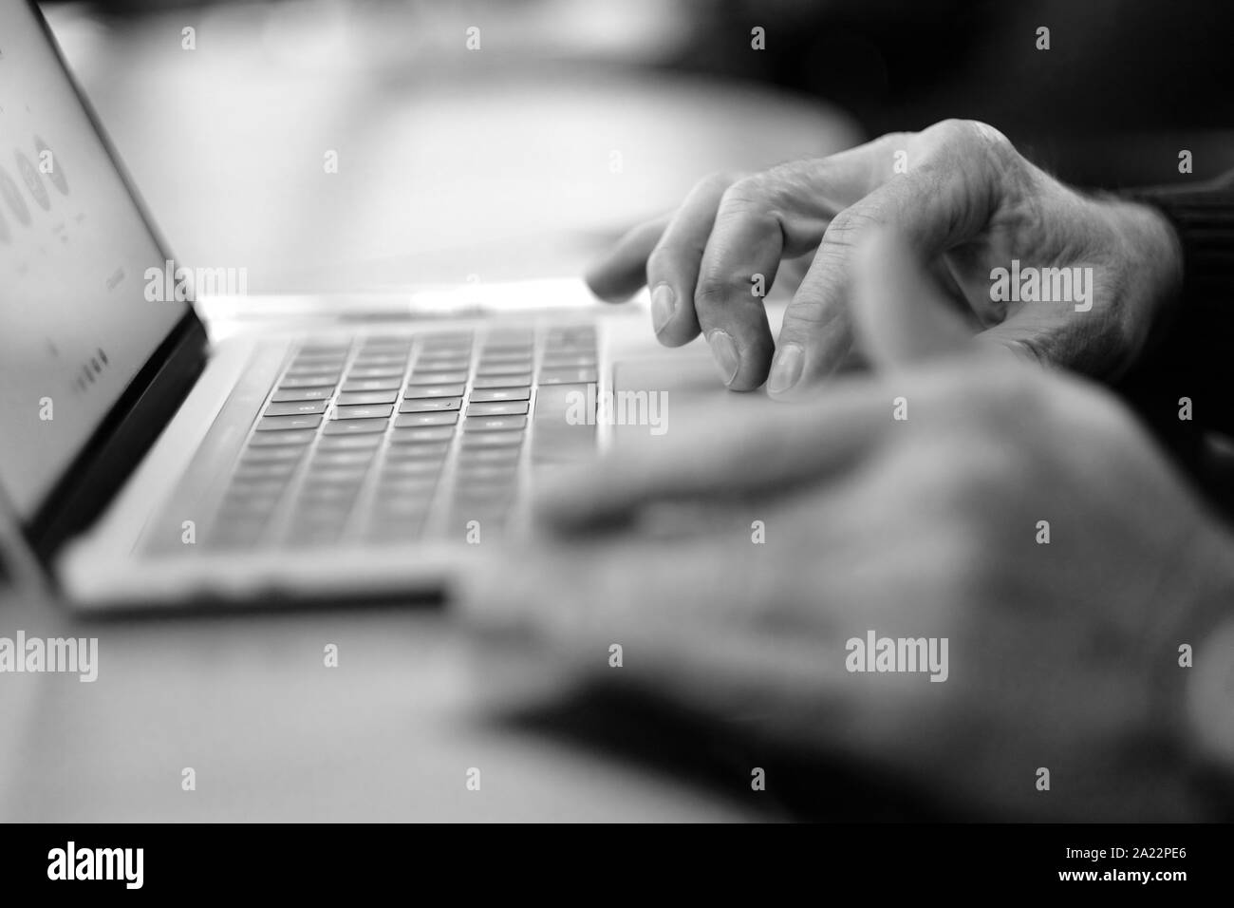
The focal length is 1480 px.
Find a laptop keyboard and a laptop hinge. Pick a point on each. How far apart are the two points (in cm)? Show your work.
Laptop keyboard: pixel (400, 436), depth: about 52.6 cm
Laptop hinge: pixel (120, 441), depth: about 50.6 cm
Offset in the image plane: about 9.3 cm
Depth offset = 52.6 - 50.6 = 2.0 cm
Straight-line distance = sqrt(offset in the image plane^2 + depth offset^2) = sqrt(9.3^2 + 2.0^2) = 9.5 cm
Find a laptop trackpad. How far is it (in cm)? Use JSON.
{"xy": [673, 397], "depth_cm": 54.1}
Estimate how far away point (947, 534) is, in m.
0.39
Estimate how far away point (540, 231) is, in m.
0.74
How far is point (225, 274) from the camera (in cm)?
71.0
